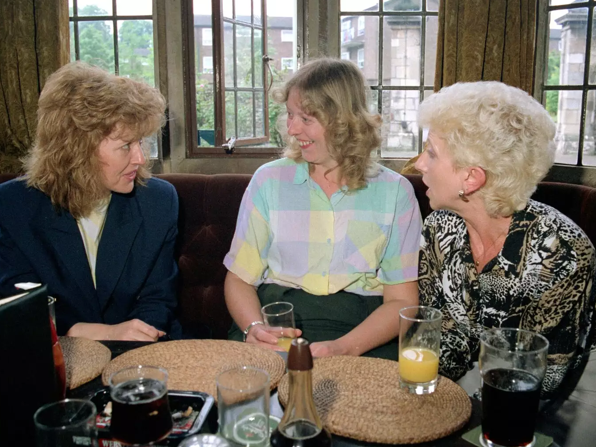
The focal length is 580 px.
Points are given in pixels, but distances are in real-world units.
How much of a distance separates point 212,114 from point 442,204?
1.94m

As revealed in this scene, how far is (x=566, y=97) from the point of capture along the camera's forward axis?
3.18m

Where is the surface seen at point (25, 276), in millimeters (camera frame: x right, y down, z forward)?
(-843, 165, 1783)

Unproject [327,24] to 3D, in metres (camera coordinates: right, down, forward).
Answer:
(0.16, -1.13, 3.31)

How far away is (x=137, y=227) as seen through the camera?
74.8 inches

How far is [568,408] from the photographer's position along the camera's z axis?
1536 millimetres

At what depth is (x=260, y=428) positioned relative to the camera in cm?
95

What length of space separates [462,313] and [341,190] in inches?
22.6

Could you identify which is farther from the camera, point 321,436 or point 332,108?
point 332,108

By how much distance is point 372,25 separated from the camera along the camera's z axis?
11.1 feet

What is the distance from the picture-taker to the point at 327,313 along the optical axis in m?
1.93

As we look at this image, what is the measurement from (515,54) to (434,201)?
1598 millimetres

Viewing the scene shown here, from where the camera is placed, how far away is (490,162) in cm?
166

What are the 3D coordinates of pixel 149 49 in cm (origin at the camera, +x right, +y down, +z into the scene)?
(-87, -101, 337)

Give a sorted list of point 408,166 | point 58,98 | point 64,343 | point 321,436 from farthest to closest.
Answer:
point 408,166 → point 58,98 → point 64,343 → point 321,436

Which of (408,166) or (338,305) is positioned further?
(408,166)

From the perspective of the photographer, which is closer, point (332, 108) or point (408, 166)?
point (332, 108)

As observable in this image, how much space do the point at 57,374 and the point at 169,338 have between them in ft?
2.69

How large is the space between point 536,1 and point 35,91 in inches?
107

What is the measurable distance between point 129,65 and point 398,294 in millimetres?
2306

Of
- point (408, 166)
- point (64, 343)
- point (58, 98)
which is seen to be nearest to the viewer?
point (64, 343)

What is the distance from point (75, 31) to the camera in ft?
11.2

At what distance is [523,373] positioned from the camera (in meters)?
1.07
